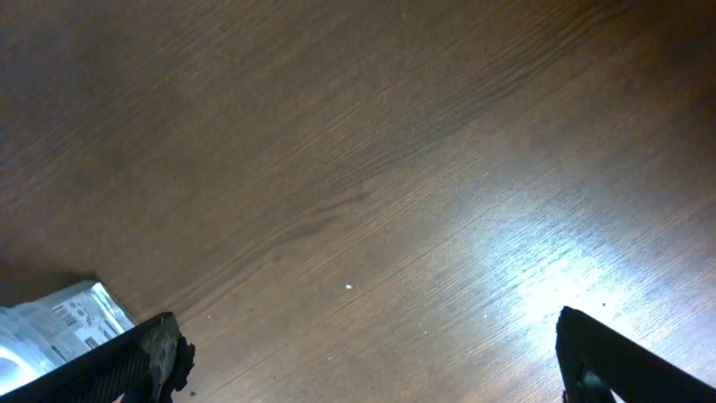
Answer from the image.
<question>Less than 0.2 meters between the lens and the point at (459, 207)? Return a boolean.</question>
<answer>False</answer>
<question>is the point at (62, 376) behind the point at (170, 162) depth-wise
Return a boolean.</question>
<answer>False</answer>
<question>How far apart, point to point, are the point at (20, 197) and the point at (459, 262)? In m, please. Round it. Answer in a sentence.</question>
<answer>The point at (20, 197) and the point at (459, 262) sit about 0.39 meters from each other.</answer>
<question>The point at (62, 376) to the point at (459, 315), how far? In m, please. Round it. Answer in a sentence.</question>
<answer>The distance of the point at (62, 376) from the point at (459, 315) is about 0.33 meters.</answer>
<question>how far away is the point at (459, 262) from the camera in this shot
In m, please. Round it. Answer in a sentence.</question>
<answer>In camera coordinates, the point at (459, 262) has a depth of 0.34 meters.</answer>
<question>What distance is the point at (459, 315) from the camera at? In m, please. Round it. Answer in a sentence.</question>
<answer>Seen from the camera, the point at (459, 315) lies at a depth of 0.34 meters.</answer>
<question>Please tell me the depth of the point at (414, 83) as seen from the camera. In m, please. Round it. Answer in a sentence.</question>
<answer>Measured from the camera, the point at (414, 83) is 0.32 meters away.</answer>
